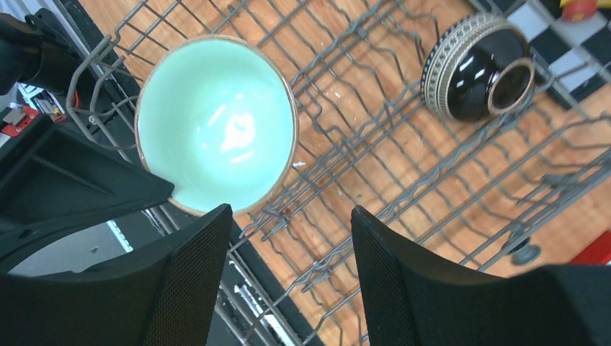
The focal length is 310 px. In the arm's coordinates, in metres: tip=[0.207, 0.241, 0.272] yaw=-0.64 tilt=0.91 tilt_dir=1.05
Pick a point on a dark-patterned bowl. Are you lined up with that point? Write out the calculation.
Dark-patterned bowl: at (478, 73)
Going straight down, the gripper lands at: (328, 192)
Offset right in the picture ~ 0.144 m
Offset up in the picture ~ 0.112 m
Picture right, in the arm's axes = (cos(yaw), sin(yaw)) = (cos(-0.64), sin(-0.64)) = (0.802, -0.597)
Picture up, in the arm's axes = (-sin(yaw), cos(yaw)) = (0.597, 0.802)
Move = offset right * picture right + offset up * picture up = 0.144 * (0.802, -0.597) + 0.112 * (0.597, 0.802) = (0.182, 0.004) m
Target = tip + move = (0.207, 0.241) + (0.182, 0.004) = (0.389, 0.245) m
Distance to move = sqrt(0.182**2 + 0.004**2) = 0.182 m
Lined up (within 0.02 m)? 0.182 >= 0.02, so no
